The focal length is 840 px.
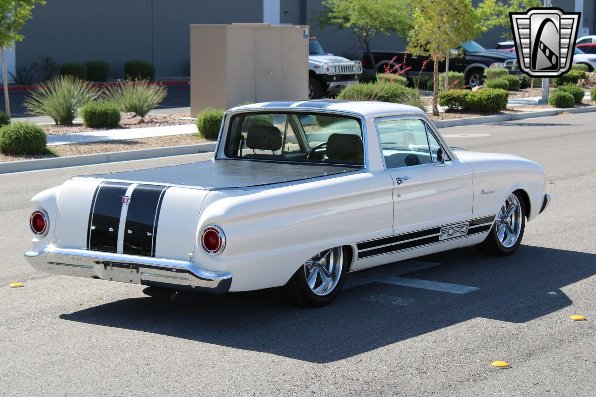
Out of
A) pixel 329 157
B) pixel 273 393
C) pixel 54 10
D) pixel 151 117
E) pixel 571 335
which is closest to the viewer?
pixel 273 393

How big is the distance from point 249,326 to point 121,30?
3320cm

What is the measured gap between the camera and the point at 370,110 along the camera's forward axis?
7.06 metres

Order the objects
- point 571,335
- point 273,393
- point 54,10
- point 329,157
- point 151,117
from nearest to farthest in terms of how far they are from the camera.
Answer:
1. point 273,393
2. point 571,335
3. point 329,157
4. point 151,117
5. point 54,10

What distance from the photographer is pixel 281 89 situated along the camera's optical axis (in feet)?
78.0

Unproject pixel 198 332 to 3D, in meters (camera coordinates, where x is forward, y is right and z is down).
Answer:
(5.88, -0.69, 0.93)

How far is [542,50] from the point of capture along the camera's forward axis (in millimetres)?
19719

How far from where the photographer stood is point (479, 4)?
3014 centimetres

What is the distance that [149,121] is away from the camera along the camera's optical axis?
21.9 metres

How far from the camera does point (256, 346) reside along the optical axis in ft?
18.3

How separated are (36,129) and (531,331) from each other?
12004 mm

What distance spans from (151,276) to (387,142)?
8.70 ft

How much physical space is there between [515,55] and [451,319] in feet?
100.0

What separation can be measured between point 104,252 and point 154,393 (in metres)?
1.53

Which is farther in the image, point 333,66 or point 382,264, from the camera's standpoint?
point 333,66

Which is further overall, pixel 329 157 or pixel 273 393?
pixel 329 157

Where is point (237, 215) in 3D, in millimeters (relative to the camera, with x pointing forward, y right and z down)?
(5617, -402, 112)

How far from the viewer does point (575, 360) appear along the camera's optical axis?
5.36 m

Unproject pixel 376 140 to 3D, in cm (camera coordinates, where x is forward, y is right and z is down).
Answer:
(691, 65, -47)

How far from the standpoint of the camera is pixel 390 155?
23.3 feet

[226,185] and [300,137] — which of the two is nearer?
[226,185]

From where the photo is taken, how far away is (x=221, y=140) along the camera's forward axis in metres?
7.86

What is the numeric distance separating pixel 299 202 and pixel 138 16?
3341cm
